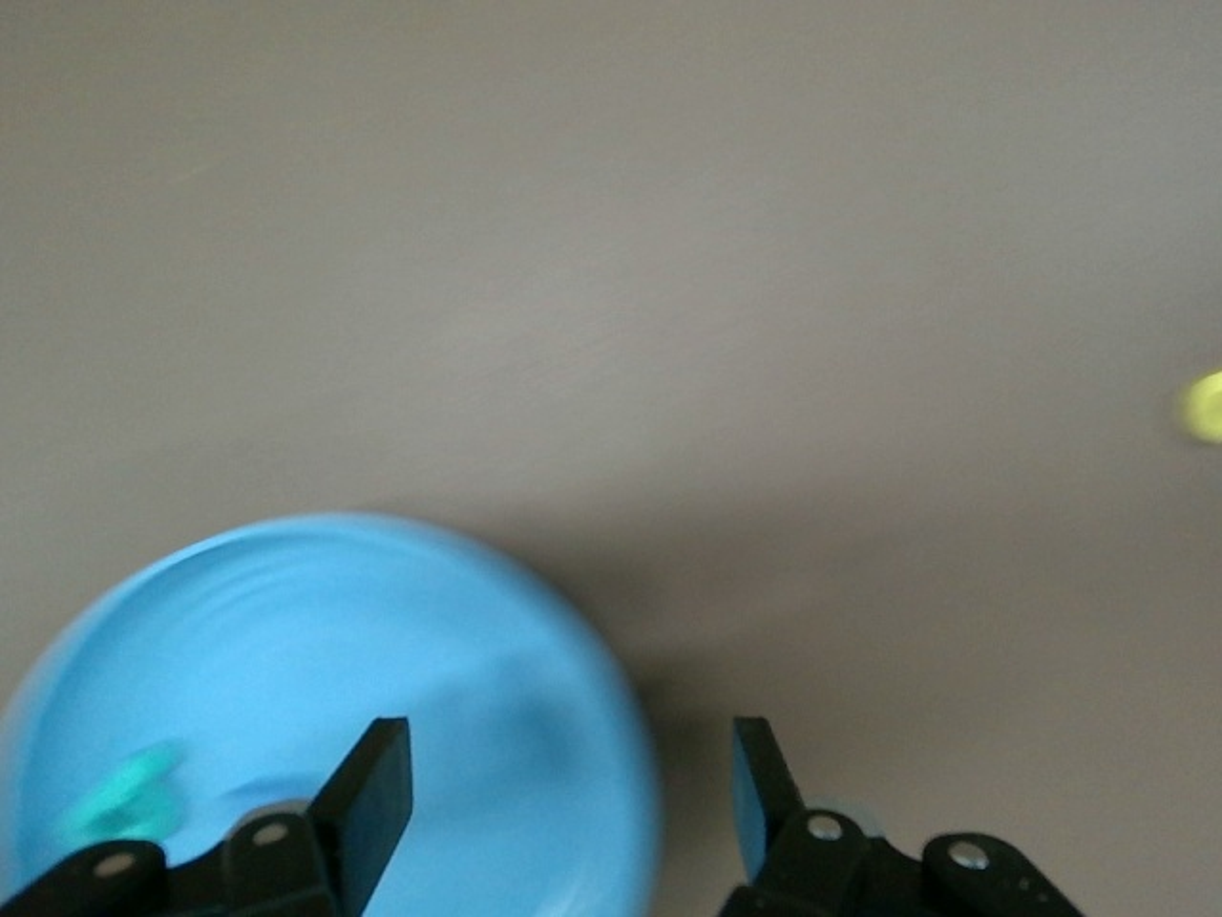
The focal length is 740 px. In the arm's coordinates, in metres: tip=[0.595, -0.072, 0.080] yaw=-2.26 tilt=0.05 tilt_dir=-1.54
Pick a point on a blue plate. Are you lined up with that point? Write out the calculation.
Blue plate: at (205, 696)
Where the gripper would land: (578, 636)
Gap right in the image ≈ -0.124 m
Gap up in the image ≈ -0.015 m
Image right, in the arm's axes = (cos(yaw), sin(yaw)) = (cos(-2.26), sin(-2.26)) = (-0.636, -0.772)
Image up, in the arm's axes = (-sin(yaw), cos(yaw)) = (0.772, -0.636)
Move = gap right × image right + gap up × image up = -0.124 × (-0.636, -0.772) + (-0.015) × (0.772, -0.636) = (0.067, 0.105) m
Target = tip + move = (0.595, -0.072) + (0.067, 0.105) = (0.662, 0.033) m
Length of the move = √(0.067² + 0.105²) = 0.125 m
Lined up (within 0.02 m)? 0.125 ≥ 0.02, so no
